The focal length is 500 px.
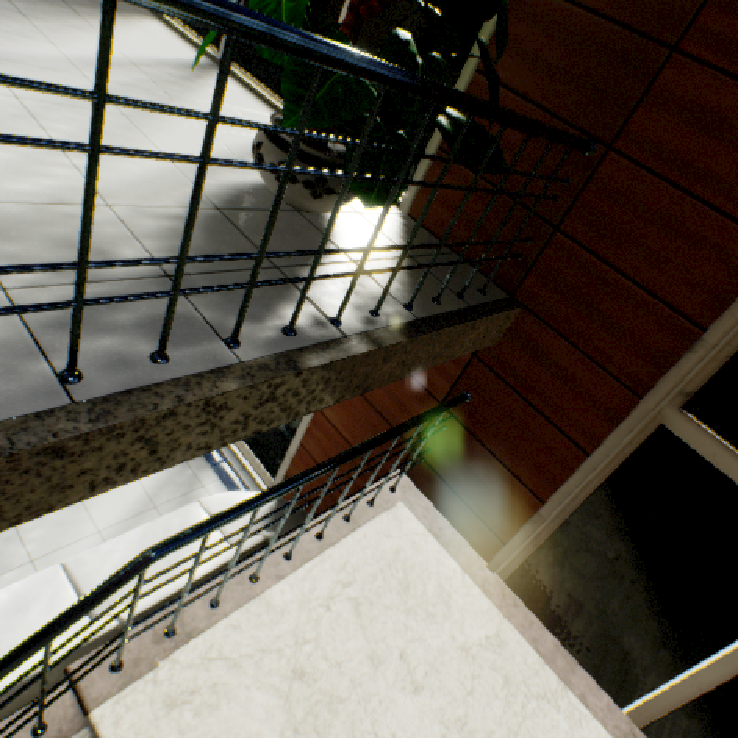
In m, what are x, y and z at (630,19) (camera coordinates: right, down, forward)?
(1.32, -1.76, 2.35)

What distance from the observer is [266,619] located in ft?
9.48

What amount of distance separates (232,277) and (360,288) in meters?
0.63

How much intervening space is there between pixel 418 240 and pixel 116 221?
1.81 metres

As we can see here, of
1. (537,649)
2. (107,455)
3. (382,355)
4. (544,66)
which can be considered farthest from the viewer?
(537,649)

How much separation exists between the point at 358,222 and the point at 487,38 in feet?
4.33

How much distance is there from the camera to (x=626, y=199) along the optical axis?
8.39 feet

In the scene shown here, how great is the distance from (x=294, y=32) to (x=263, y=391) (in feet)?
3.47

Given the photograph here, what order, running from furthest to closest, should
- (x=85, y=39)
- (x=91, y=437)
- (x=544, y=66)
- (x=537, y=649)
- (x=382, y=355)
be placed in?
(x=85, y=39), (x=537, y=649), (x=544, y=66), (x=382, y=355), (x=91, y=437)

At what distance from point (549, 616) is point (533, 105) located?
3499 millimetres

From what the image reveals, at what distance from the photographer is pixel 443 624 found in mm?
3256

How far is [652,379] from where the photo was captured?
8.77ft

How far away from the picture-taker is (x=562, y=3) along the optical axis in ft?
8.36

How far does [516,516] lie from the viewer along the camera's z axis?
348cm

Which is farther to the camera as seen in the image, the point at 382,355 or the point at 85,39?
the point at 85,39

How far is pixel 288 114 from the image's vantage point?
6.47 feet

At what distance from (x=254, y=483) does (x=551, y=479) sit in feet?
11.4

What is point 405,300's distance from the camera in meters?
2.52

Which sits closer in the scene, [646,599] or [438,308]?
[438,308]

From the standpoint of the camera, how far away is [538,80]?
2.72 m

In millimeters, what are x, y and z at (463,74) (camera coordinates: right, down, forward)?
(591, -1830, 2985)

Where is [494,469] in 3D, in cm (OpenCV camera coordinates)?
(90, 71, 351)

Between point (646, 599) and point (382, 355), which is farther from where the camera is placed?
point (646, 599)
